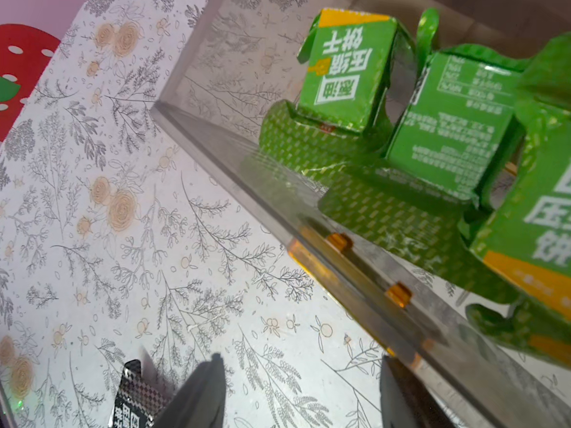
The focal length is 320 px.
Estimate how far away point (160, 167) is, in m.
0.31
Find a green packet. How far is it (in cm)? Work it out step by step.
Pixel: (358, 45)
Edges: (347, 130), (363, 12)
Span in pixels = sqrt((363 - 347)^2 + (130 - 12)^2) = 119 px
True span: about 4.5 cm
Distance from the camera = focal length * true span / span in pixels = 320 * 4.5 / 119 = 12.1 cm
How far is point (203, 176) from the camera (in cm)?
28.8
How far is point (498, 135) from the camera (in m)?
0.11
